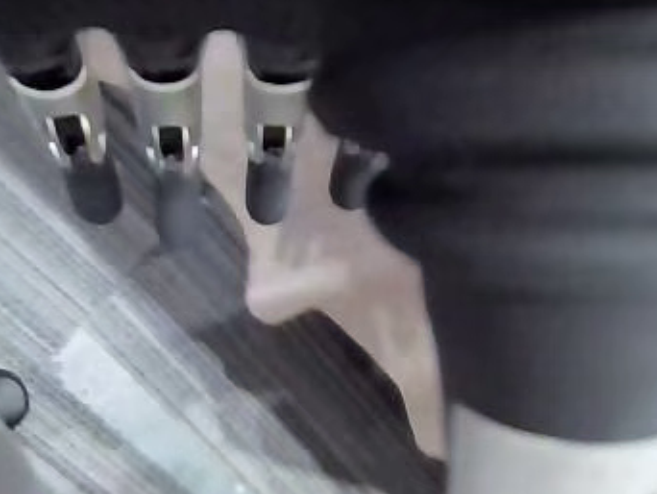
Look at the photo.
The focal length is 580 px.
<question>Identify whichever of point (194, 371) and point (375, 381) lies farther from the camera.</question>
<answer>point (375, 381)</answer>
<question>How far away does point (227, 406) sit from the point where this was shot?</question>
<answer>around 61.6 cm</answer>
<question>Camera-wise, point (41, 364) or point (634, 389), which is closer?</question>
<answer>point (634, 389)</answer>
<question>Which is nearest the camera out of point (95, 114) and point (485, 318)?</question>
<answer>point (485, 318)</answer>
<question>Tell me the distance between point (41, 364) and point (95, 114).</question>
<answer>around 46.4 cm</answer>
